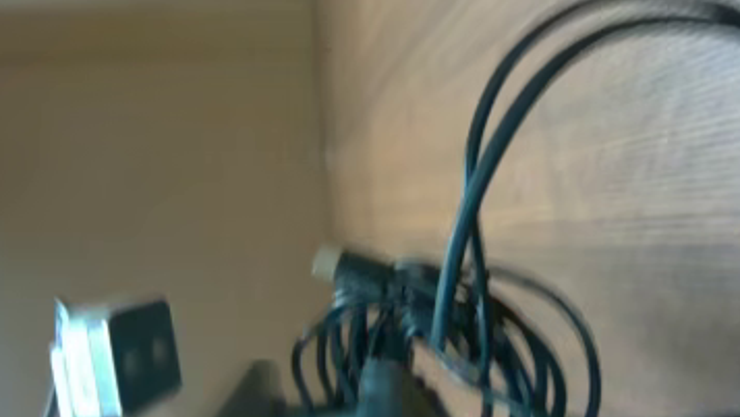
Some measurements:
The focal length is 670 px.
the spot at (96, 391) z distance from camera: 25.1 cm
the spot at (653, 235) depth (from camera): 24.5 cm
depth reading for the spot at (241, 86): 93.7 cm
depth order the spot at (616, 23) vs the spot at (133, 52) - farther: the spot at (133, 52)
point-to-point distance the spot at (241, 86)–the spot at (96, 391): 73.2 cm
